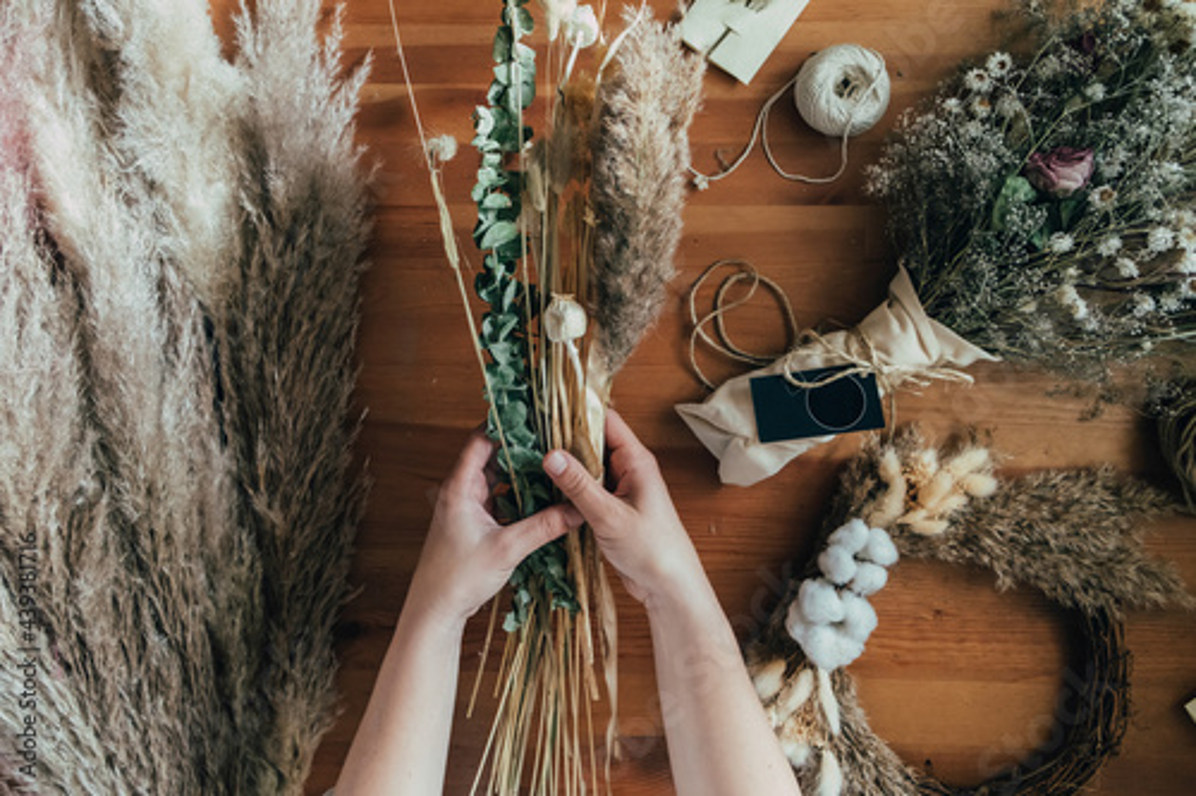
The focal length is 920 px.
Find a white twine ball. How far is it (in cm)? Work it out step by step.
Location: (843, 89)
Edge pixels: (797, 108), (886, 72)
Apparent size = sqrt((886 - 797)^2 + (108 - 72)^2) = 96 px
Real size ≈ 6.9 cm
Distance = focal length * real size / apparent size = 920 * 6.9 / 96 = 66.1 cm
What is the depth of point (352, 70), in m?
0.708
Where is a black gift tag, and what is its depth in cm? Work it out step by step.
Location: (814, 405)
Edge pixels: (754, 407), (879, 400)
Apparent size = sqrt((879 - 754)^2 + (407 - 400)^2) = 125 px
Real size ≈ 8.8 cm
Distance = focal length * real size / apparent size = 920 * 8.8 / 125 = 64.8 cm
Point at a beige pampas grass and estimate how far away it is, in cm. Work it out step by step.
Location: (639, 182)
Edge pixels: (611, 374), (658, 25)
Apparent size = sqrt((658 - 611)^2 + (374 - 25)^2) = 352 px
Real size ≈ 20.1 cm
Distance = focal length * real size / apparent size = 920 * 20.1 / 352 = 52.5 cm
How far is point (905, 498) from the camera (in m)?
0.654
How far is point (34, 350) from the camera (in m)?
0.596
